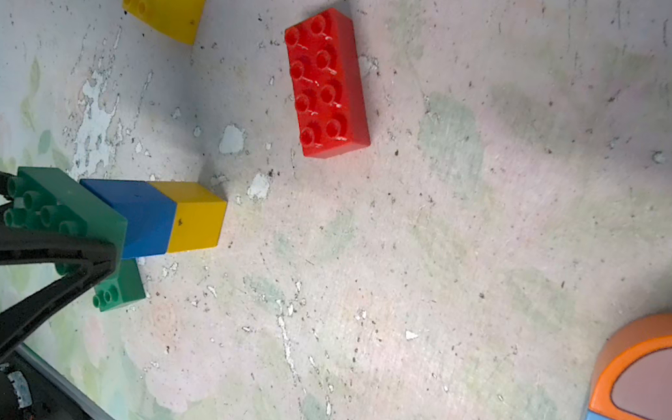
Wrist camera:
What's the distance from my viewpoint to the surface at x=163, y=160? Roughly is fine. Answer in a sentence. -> From where the picture was taken, the surface at x=163, y=160 is about 13 in away.
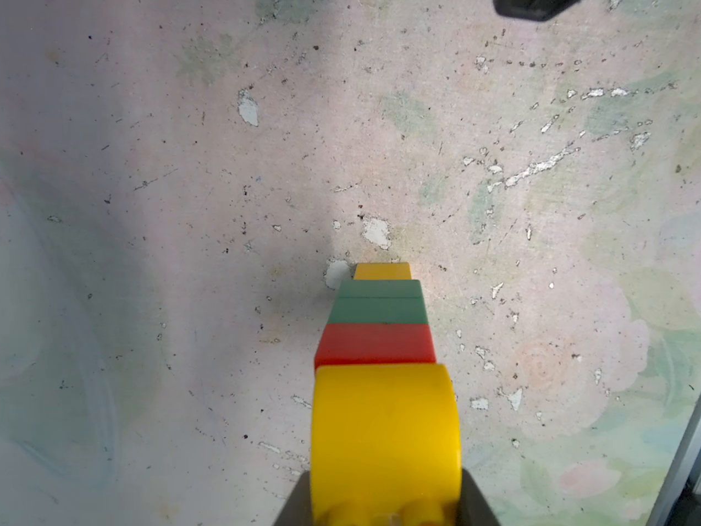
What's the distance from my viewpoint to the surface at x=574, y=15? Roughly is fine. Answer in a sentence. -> From where the picture was taken, the surface at x=574, y=15 is about 7 in away.
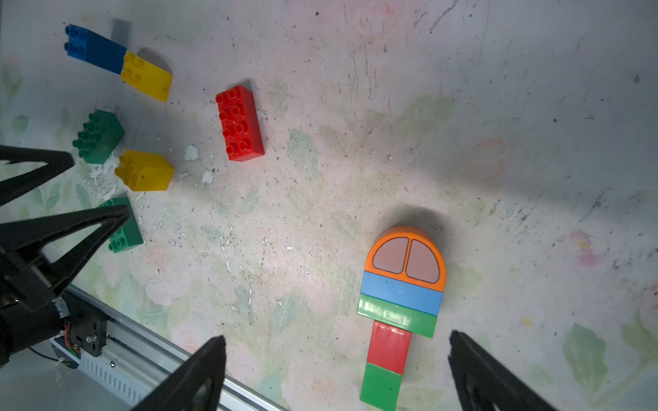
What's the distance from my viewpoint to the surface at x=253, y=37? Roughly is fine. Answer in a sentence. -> From where the picture was taken, the surface at x=253, y=37 is about 10 in away.
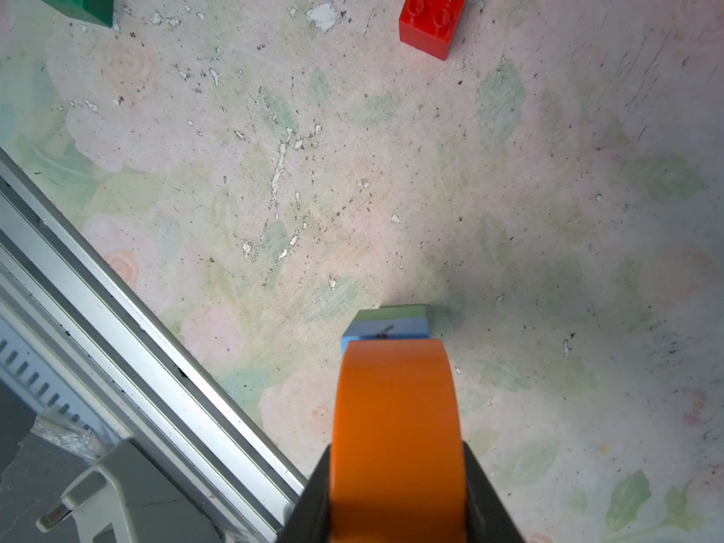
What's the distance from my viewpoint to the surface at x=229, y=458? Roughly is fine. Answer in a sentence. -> From where the picture was taken, the surface at x=229, y=458 is about 10 in away.
